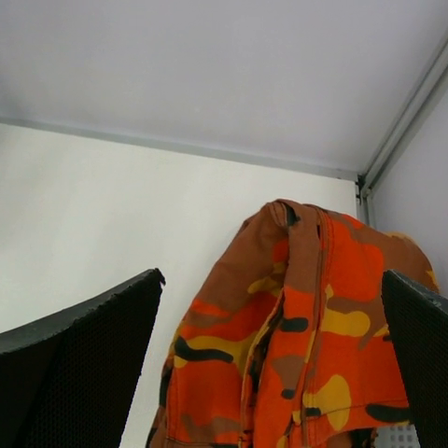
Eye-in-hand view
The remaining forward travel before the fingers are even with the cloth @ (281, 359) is 2.9 centimetres.
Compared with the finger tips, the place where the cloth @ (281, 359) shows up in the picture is lower.
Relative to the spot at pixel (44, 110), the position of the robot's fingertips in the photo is lower.
